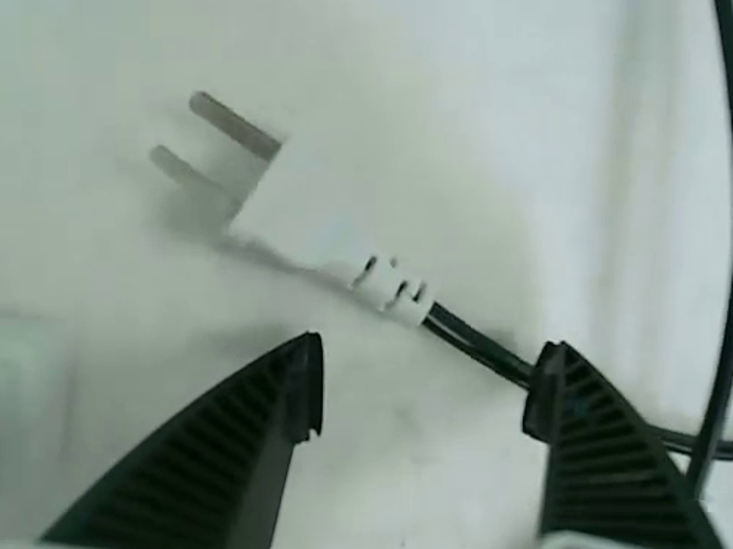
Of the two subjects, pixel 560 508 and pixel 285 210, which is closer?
pixel 560 508

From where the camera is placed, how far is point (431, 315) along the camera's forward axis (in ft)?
0.47

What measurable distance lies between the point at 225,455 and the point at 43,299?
2.40 inches

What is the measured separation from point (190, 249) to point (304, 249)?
0.03 meters

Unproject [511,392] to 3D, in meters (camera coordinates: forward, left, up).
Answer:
(0.150, -0.033, -0.027)

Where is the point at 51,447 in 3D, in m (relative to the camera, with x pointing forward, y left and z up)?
(0.139, 0.066, -0.036)

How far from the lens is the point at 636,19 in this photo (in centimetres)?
14.2

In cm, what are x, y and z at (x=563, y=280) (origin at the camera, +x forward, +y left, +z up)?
(14.7, -4.3, -0.1)

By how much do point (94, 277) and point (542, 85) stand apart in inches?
3.99

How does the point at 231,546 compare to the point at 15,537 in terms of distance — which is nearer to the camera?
the point at 231,546

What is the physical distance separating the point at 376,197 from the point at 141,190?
0.157ft

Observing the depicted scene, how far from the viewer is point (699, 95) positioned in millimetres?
146

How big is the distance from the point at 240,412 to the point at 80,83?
72 millimetres

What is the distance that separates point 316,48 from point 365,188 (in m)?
0.03

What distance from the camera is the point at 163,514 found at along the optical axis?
0.297 ft

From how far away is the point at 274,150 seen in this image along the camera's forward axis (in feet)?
0.44

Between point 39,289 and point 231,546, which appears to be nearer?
point 231,546

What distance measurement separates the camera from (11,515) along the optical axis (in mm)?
139

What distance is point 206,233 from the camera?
0.14m

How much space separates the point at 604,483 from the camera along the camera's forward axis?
0.305ft

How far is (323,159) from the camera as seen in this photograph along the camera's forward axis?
0.14 meters
